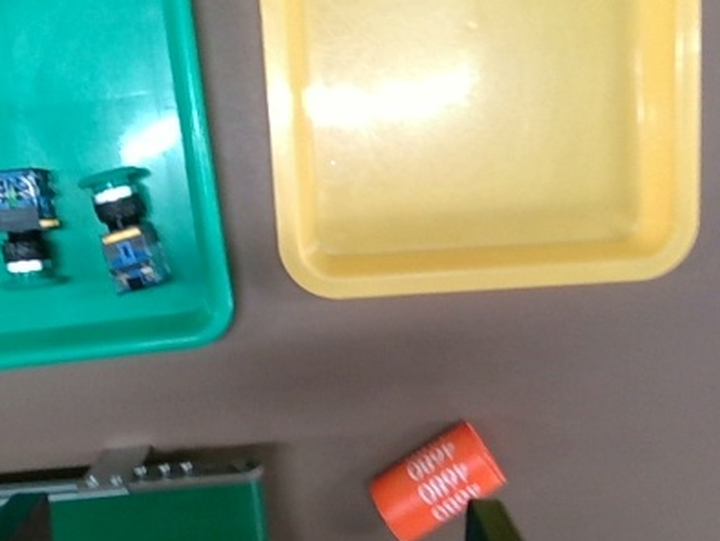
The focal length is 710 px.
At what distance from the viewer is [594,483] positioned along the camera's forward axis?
507 millimetres

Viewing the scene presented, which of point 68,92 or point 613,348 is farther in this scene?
point 613,348

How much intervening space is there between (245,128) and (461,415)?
0.244 meters

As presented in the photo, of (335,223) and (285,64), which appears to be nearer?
(285,64)

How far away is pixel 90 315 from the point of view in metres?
0.474

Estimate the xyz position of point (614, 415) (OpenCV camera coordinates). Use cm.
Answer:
(17.5, 10.0, 50.0)

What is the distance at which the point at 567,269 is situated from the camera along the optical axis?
46.5 cm

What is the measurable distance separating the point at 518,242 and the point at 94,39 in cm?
31.1

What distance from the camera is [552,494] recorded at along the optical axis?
507 mm

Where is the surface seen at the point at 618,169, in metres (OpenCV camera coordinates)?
(0.170, -0.067, 0.476)

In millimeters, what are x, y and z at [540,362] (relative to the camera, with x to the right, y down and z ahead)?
(122, 63, 493)

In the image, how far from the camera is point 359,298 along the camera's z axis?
1.576 feet

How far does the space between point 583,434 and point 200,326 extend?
274 mm

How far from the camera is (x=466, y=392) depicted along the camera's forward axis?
1.619 feet

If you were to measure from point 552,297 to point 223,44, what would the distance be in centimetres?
27.5

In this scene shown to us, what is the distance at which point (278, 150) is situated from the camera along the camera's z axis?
44.8 centimetres

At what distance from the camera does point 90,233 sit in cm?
46.7

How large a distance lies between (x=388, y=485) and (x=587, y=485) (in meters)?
0.143

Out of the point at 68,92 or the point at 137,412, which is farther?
the point at 137,412

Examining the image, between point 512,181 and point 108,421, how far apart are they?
32.2cm

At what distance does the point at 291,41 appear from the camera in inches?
17.49
